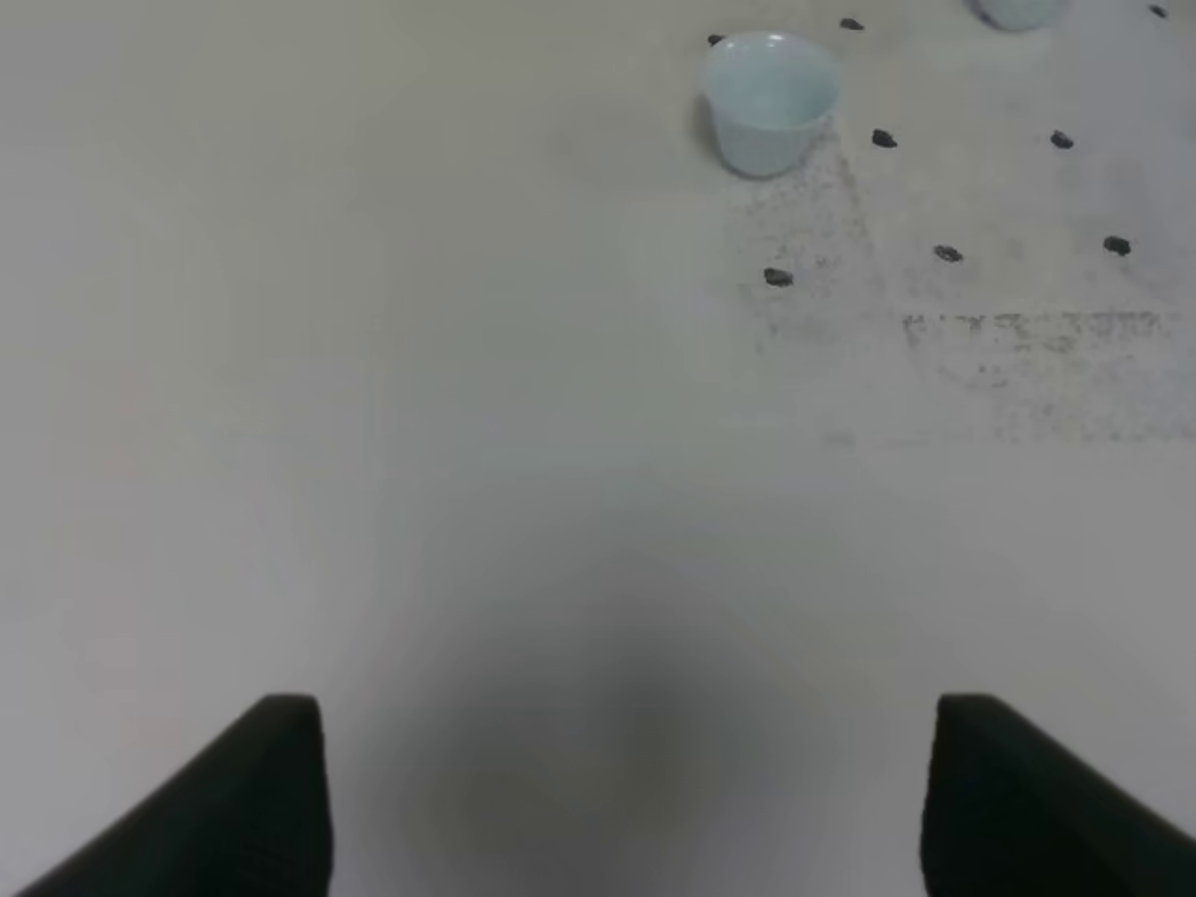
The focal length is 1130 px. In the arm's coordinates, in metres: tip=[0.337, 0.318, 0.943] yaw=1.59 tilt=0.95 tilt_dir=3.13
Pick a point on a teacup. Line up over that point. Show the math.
Teacup: pixel (768, 99)
Spot straight below the gripper: below the image
Offset right in the image ≈ 0.075 m
Offset up in the image ≈ 0.334 m
Image right, in the arm's axes = (cos(yaw), sin(yaw)) = (cos(1.59), sin(1.59)) = (-0.019, 1.000)
Image up, in the arm's axes = (-sin(yaw), cos(yaw)) = (-1.000, -0.019)
Move = offset right × image right + offset up × image up = 0.075 × (-0.019, 1.000) + 0.334 × (-1.000, -0.019) = (-0.335, 0.069) m
Goal = tip + move = (0.337, 0.318) + (-0.335, 0.069) = (0.002, 0.387) m
Distance to move = √((-0.335)² + 0.069²) = 0.342 m
Lined up before the move (within 0.02 m)? 0.342 ≥ 0.02, so no
